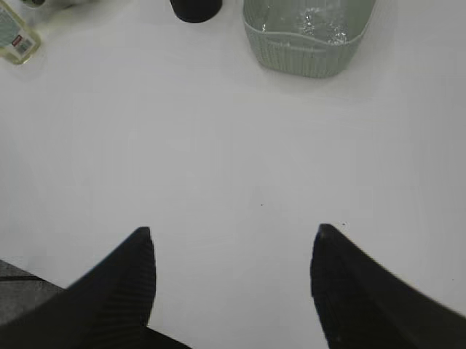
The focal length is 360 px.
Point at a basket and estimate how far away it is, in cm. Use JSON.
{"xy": [306, 59], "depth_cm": 43.9}
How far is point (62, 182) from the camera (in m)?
0.484
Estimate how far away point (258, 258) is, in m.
0.419
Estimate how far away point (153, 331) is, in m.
0.406
